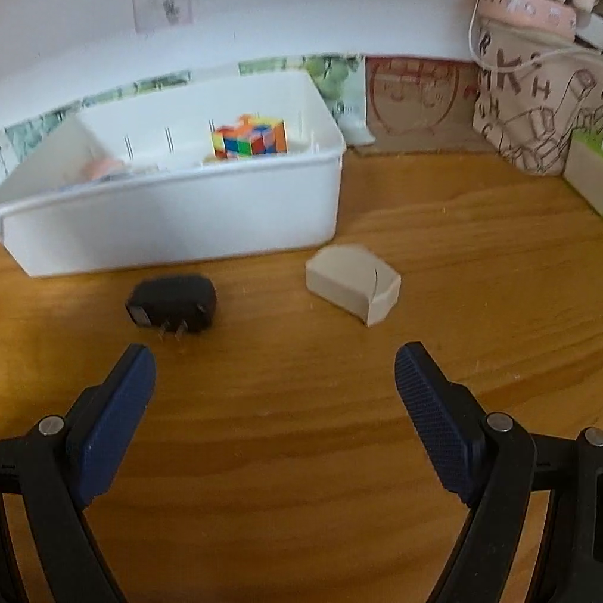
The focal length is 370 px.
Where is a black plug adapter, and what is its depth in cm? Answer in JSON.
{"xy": [173, 300], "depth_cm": 22.9}
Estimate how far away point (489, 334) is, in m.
0.208
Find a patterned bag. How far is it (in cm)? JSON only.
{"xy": [546, 109], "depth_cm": 29.6}
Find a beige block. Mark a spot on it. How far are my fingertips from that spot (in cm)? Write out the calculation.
Where the fingertips would meet: pixel (279, 350), depth ≈ 12.9 cm
Beige block: pixel (352, 285), depth ≈ 22.3 cm
Ahead = object depth − fingertip depth = 22.3 − 12.9 = 9.4 cm
Right of the fingertips ≈ 4.5 cm
Down from the fingertips ≈ -1.5 cm
Straight-line distance = √(ahead² + right² + down²) = √(9.4² + 4.5² + (-1.5)²) = 10.5 cm
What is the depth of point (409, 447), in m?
0.163
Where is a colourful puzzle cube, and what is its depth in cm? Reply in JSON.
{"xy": [251, 137], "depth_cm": 33.5}
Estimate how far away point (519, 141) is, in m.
0.344
